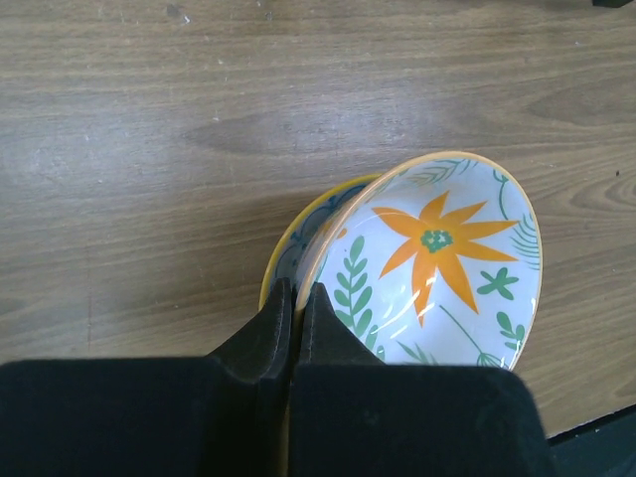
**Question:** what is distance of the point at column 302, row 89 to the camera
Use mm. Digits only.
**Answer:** 205

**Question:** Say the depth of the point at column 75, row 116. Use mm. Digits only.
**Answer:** 173

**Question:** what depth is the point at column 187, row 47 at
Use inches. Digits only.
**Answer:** 7.3

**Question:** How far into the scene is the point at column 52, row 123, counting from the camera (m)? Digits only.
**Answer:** 0.171

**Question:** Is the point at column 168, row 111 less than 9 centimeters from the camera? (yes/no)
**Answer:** no

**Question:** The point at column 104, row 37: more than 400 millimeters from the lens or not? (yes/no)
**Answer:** no

